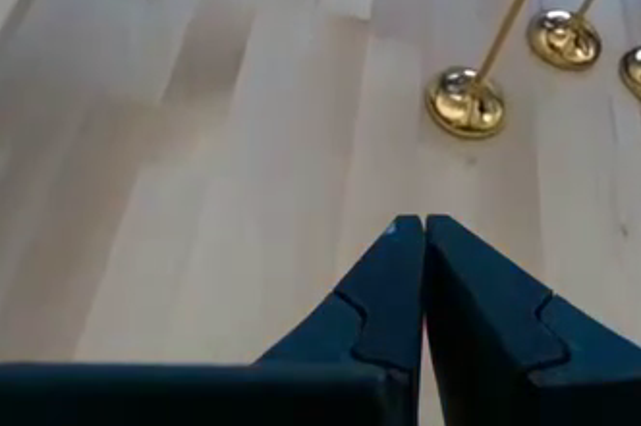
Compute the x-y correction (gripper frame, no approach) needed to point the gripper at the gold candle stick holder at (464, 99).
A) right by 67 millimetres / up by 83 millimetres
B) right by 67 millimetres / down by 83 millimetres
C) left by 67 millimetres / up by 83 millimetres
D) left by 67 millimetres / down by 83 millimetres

B

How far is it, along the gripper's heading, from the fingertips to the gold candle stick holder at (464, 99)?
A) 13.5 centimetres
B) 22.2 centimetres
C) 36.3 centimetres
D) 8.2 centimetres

C

